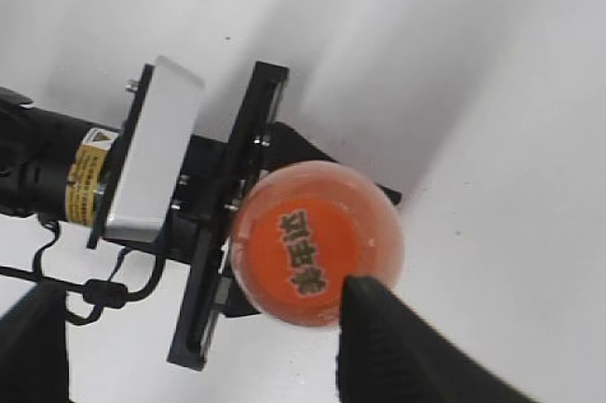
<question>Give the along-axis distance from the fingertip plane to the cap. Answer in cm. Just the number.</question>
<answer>4.1</answer>
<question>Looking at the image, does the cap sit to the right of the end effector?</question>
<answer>Yes.</answer>
